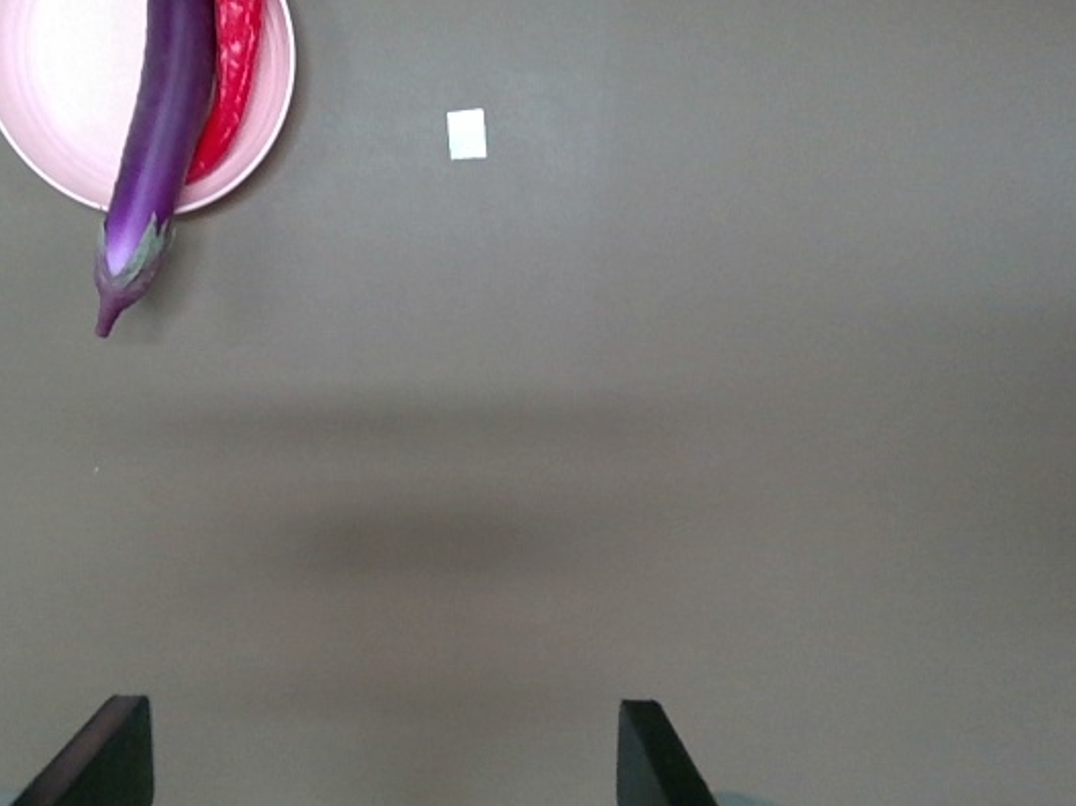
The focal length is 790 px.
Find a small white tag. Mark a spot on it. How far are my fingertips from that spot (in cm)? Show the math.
Where the fingertips would meet: pixel (389, 713), depth ≈ 16.4 cm
Small white tag: pixel (468, 135), depth ≈ 52.1 cm
Ahead = object depth - fingertip depth = 52.1 - 16.4 = 35.7 cm
Right of the fingertips ≈ 3.0 cm
Down from the fingertips ≈ -24.6 cm
Straight-line distance = sqrt(ahead^2 + right^2 + down^2) = sqrt(35.7^2 + 3.0^2 + (-24.6)^2) = 43.5 cm
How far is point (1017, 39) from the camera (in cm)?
50.7
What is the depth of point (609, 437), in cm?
56.2
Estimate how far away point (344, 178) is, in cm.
52.6
